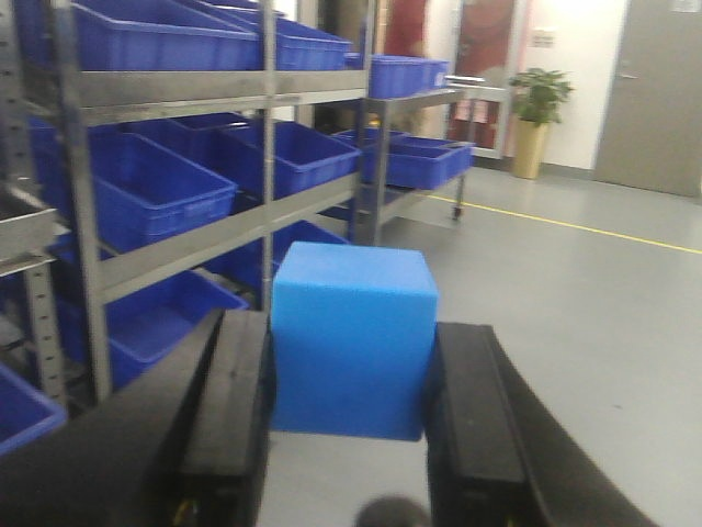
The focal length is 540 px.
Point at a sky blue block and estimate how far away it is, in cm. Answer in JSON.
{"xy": [354, 307], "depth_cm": 10.6}
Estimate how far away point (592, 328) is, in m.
2.46
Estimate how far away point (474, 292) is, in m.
2.75
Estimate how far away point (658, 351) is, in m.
2.31
